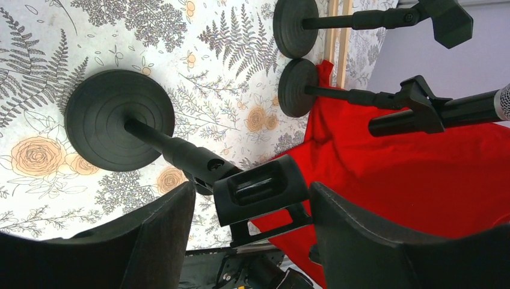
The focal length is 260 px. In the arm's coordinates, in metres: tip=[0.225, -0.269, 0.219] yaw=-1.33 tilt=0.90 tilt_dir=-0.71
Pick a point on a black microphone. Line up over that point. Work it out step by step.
Black microphone: at (480, 108)
Where the gripper would land: (218, 162)
Offset right in the image ≈ 0.293 m
Offset up in the image ≈ 0.003 m
Image right, in the arm's axes = (cos(yaw), sin(yaw)) = (cos(-1.33), sin(-1.33)) = (0.238, -0.971)
Image up, in the arm's axes = (-sin(yaw), cos(yaw)) = (0.971, 0.238)
Move = offset right * image right + offset up * image up = 0.293 * (0.238, -0.971) + 0.003 * (0.971, 0.238) = (0.073, -0.284) m
New position = tip + move = (0.225, -0.269) + (0.073, -0.284) = (0.298, -0.553) m
Length of the move = sqrt(0.073^2 + (-0.284)^2) = 0.293 m
Lined up before moving (within 0.02 m)? 0.293 >= 0.02, so no
